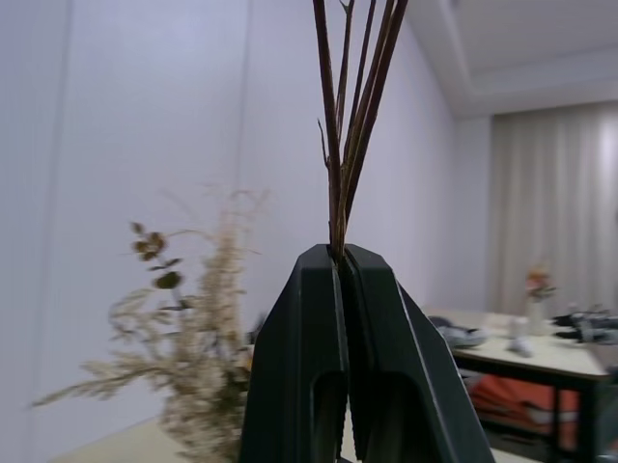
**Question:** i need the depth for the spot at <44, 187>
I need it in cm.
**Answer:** Around 51.8 cm.

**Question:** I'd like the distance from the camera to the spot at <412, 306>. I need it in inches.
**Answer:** Around 2.8 in.

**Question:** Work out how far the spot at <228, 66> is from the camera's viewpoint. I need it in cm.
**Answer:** Around 83.8 cm.

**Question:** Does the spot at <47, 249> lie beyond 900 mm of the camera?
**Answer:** No.

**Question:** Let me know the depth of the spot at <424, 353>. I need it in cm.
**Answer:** Around 6.4 cm.

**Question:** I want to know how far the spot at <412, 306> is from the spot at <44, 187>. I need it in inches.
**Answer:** Around 23.3 in.

